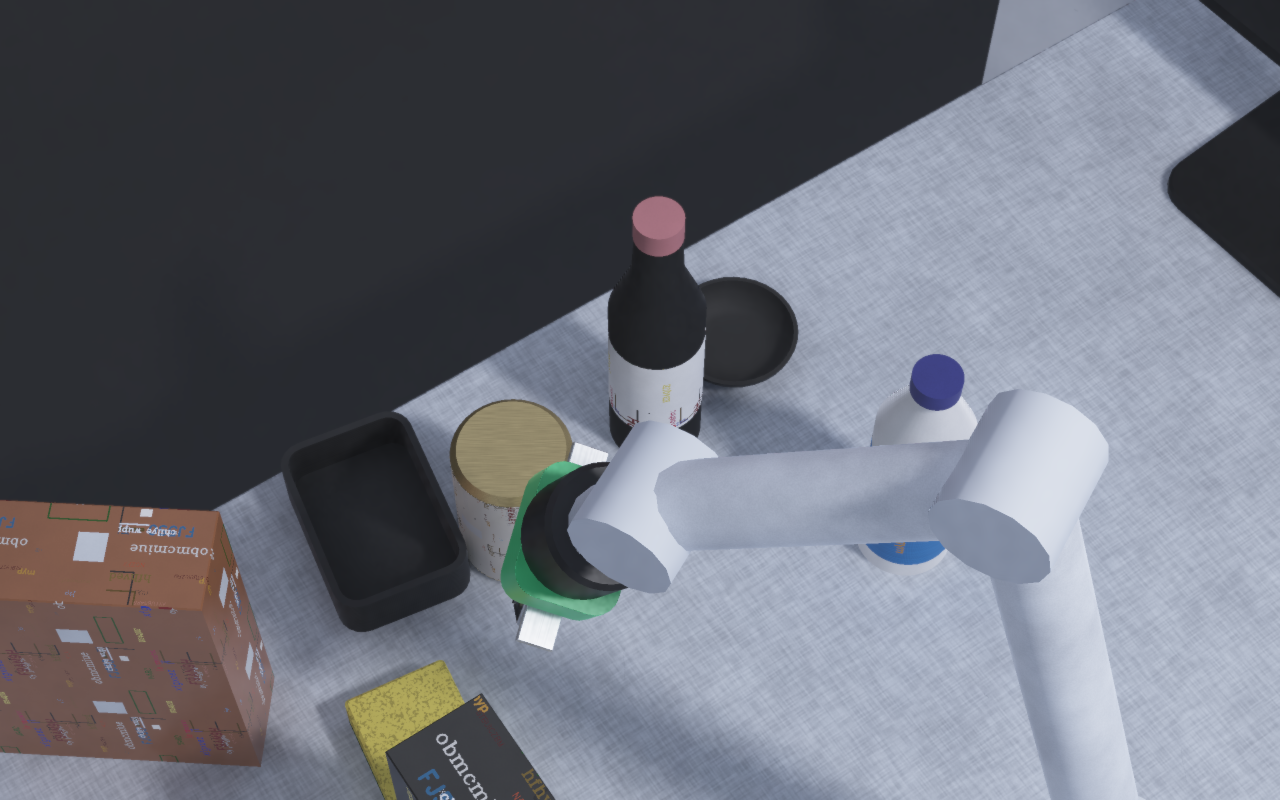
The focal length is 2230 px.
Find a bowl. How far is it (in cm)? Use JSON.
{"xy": [746, 332], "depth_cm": 149.8}
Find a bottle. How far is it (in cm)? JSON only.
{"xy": [656, 328], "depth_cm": 132.2}
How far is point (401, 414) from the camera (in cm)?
142.7
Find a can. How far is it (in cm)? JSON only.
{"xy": [500, 472], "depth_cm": 132.1}
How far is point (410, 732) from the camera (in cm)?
132.2
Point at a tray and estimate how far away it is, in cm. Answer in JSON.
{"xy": [376, 521], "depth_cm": 142.4}
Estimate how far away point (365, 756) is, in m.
1.34
